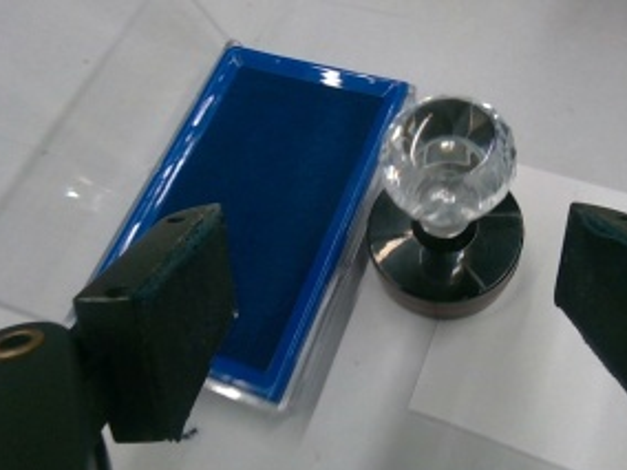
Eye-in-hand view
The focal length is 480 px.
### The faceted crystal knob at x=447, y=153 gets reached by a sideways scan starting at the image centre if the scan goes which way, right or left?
right

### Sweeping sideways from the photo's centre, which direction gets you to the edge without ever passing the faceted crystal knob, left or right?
left

